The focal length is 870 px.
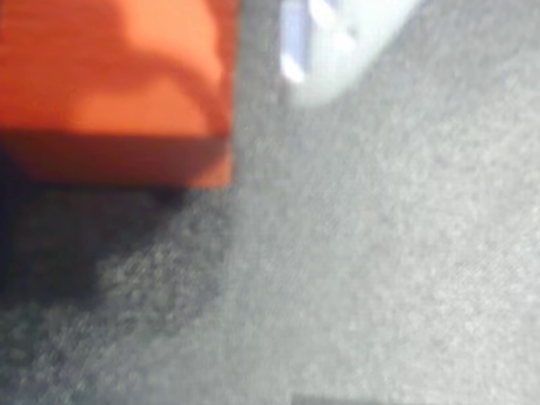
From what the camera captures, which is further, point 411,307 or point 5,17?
point 411,307

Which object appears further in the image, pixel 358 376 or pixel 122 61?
pixel 358 376

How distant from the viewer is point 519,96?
0.484 ft

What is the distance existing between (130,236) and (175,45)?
0.126 feet

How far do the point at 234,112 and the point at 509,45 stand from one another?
50 millimetres

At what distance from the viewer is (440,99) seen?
14.7cm

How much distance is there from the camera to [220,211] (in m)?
0.141

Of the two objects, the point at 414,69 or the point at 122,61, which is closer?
the point at 122,61

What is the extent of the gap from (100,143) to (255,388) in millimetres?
46

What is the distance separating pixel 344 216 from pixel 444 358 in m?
0.028

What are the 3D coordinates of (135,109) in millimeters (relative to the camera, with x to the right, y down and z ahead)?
(-17, -12, 111)

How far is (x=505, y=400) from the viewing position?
0.443 ft

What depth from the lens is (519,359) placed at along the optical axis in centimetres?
13.7

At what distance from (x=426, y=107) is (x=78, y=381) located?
0.240 ft

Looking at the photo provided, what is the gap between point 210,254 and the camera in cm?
13.9

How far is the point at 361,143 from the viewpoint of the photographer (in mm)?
145

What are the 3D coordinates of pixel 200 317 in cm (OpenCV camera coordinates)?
(-1.1, 1.8, 13.7)

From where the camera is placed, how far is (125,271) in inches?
5.44

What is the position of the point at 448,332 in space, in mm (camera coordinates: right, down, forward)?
(29, 21, 138)

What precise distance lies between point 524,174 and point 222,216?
5.1 centimetres

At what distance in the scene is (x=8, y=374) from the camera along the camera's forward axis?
13.4cm
